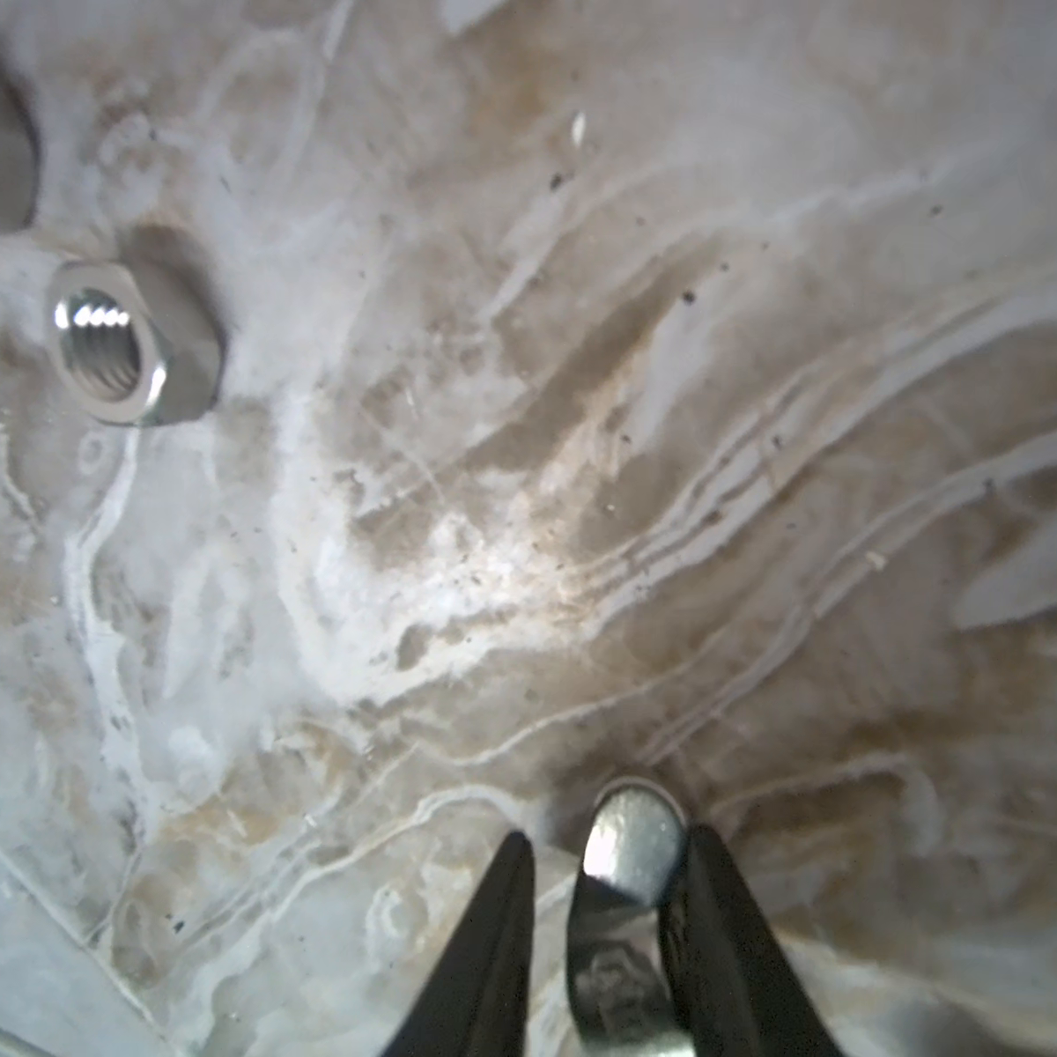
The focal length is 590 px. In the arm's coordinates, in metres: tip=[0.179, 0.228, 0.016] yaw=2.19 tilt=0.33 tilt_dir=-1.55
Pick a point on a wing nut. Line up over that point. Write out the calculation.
Wing nut: at (632, 860)
Going straight down, the gripper lands at: (613, 862)
Gap right in the picture ≈ 0.003 m
Gap up in the picture ≈ 0.001 m
Picture right, in the arm's axes = (cos(yaw), sin(yaw)) = (cos(2.19), sin(2.19)) = (-0.580, 0.814)
Picture up, in the arm's axes = (-sin(yaw), cos(yaw)) = (-0.814, -0.580)
Move = gap right × picture right + gap up × picture up = 0.003 × (-0.580, 0.814) + 0.001 × (-0.814, -0.580) = (-0.003, 0.002) m
Target = tip + move = (0.179, 0.228) + (-0.003, 0.002) = (0.176, 0.230) m
Distance to move = √((-0.003)² + 0.002²) = 0.004 m
Lined up already (within 0.02 m)? 0.004 < 0.02, so yes
